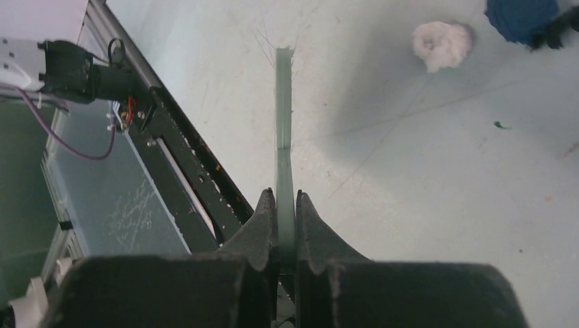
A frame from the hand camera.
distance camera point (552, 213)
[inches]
Its depth is about 8.4 inches.
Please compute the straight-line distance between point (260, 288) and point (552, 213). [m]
Roughly 0.256 metres in a straight line.
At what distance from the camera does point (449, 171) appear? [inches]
That's 9.9 inches.
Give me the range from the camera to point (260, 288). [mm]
Roughly 48 millimetres.
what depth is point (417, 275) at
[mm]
It's about 33 millimetres away.
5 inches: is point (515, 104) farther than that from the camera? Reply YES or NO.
YES
